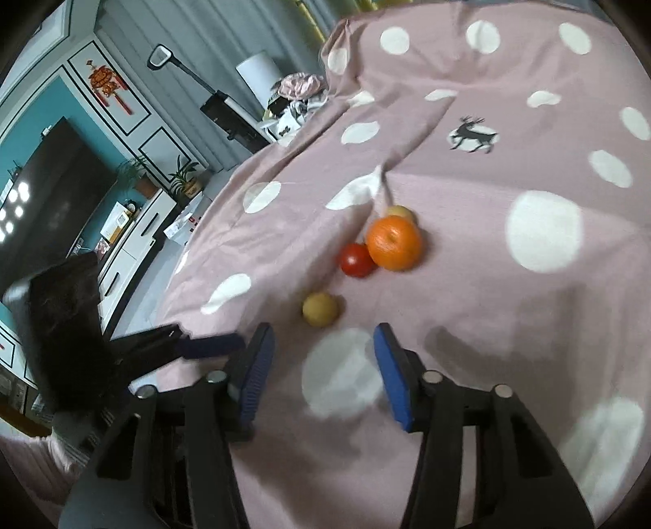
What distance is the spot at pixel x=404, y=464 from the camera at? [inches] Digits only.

4

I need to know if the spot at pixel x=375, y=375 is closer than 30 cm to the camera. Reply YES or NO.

YES

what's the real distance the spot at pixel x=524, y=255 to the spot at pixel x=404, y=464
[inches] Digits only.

7

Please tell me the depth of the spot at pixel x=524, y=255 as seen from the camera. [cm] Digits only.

15

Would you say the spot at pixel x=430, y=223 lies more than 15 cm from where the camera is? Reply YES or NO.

YES

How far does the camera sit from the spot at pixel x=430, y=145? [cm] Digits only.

27

